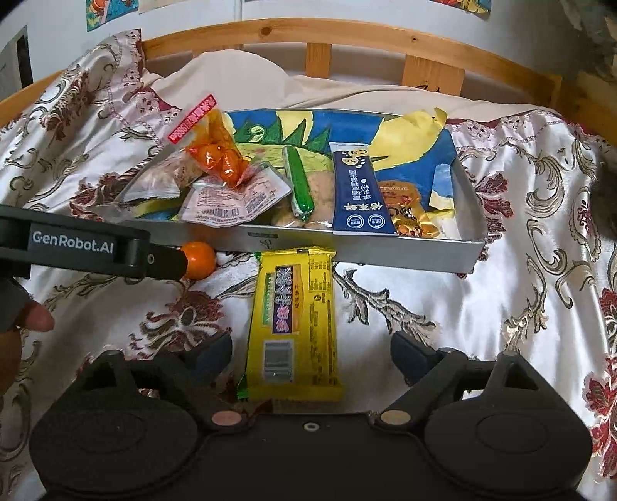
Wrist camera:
1. small orange visible?
yep
2. Locate a shallow grey tray and estimate the distance from the camera (cm).
(405, 256), 21 cm
3. What depth does the camera see the spot at (381, 376) at? No need to be exact.
It's roughly 16 cm from the lens.
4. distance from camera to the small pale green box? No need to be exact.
There isn't a small pale green box in this view.
5. Depth reading at the floral satin quilt at (521, 301)? No need to be exact.
19 cm or so.
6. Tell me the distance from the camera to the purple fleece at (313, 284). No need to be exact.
I can't spot any purple fleece.
